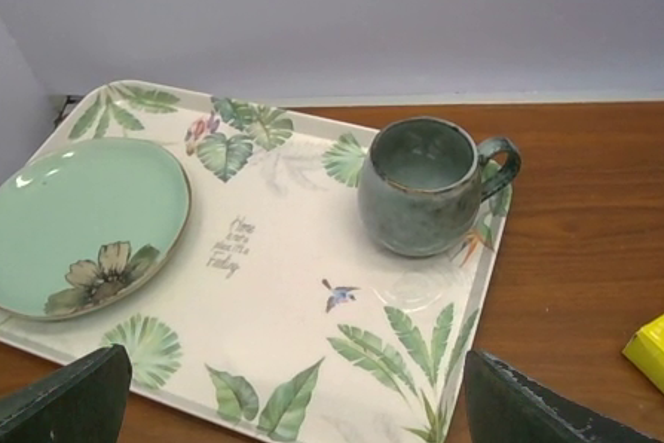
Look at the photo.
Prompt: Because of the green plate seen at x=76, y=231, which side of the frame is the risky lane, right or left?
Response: left

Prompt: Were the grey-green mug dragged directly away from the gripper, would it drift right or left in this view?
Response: right

